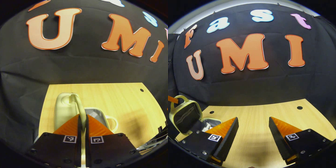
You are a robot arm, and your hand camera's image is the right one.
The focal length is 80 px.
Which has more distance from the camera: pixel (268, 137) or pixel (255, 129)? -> Pixel (255, 129).
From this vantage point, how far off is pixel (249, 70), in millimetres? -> 533 millimeters.
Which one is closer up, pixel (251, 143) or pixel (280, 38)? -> Pixel (251, 143).
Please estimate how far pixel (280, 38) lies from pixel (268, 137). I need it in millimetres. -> 734 millimeters.
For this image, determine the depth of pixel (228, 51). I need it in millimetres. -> 472 millimeters.
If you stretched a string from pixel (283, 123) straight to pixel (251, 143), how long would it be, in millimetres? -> 368 millimeters.
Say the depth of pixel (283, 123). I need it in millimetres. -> 110 millimeters.
